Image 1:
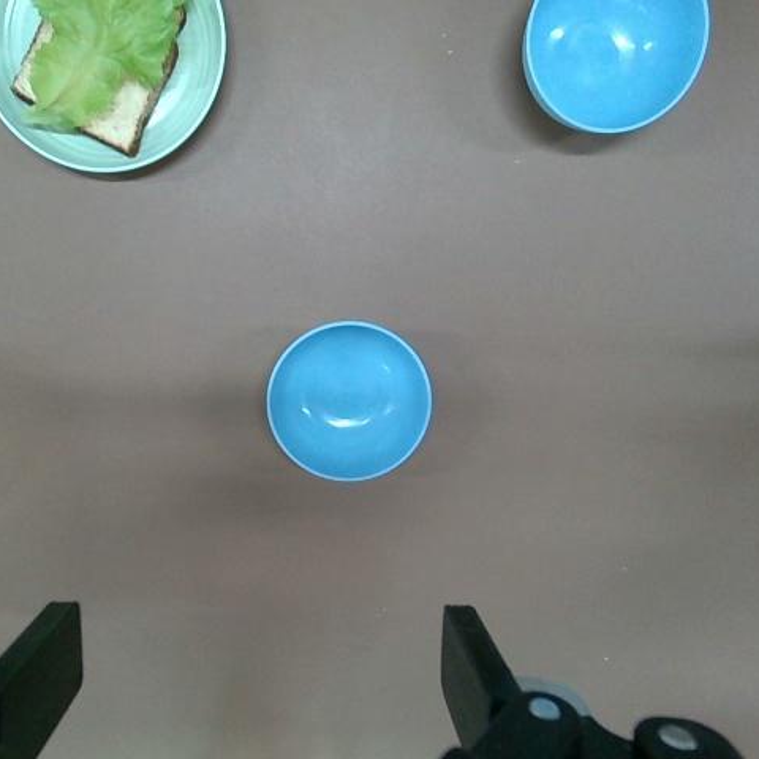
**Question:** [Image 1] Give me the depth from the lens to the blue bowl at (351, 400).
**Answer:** About 21.7 inches

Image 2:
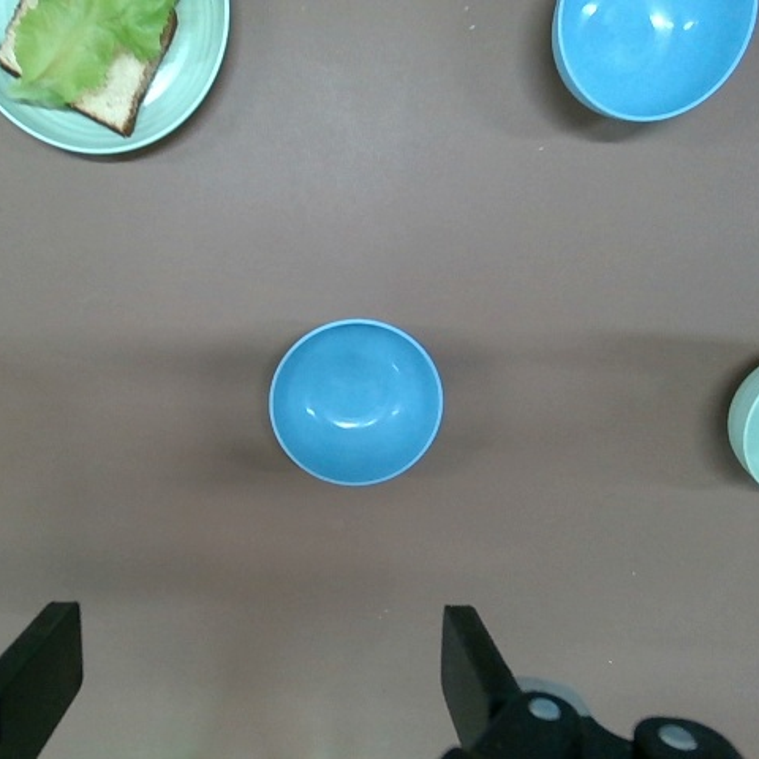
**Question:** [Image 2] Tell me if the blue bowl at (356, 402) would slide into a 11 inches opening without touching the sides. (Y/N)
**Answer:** Y

